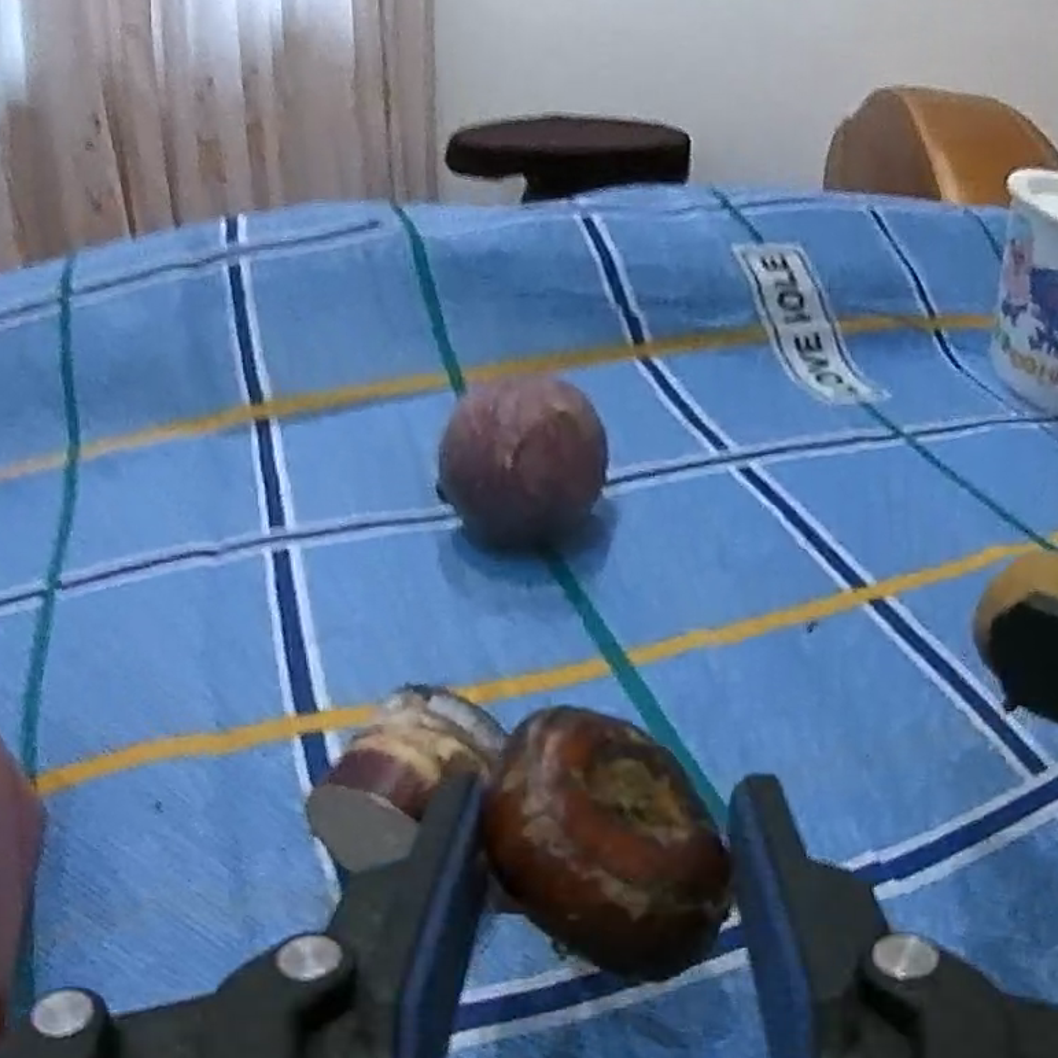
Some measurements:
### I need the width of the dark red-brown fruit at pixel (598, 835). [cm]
Around 3.8 centimeters across.

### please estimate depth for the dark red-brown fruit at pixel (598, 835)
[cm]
10.6 centimeters.

